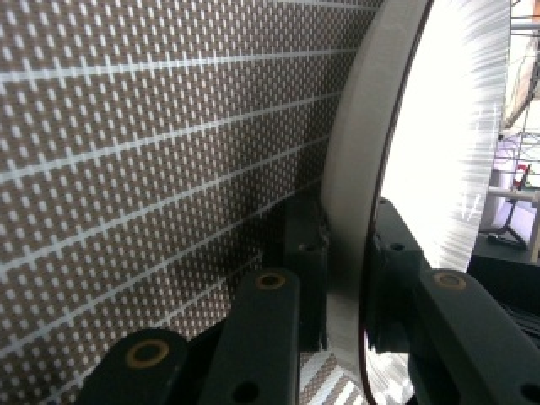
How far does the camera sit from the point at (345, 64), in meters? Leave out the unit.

0.117

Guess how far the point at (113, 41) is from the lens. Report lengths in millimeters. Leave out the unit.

61

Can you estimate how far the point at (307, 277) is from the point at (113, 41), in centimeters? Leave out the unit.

5.4

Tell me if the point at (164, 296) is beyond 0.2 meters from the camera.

no

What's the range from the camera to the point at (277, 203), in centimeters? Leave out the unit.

9.5

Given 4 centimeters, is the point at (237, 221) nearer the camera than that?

no

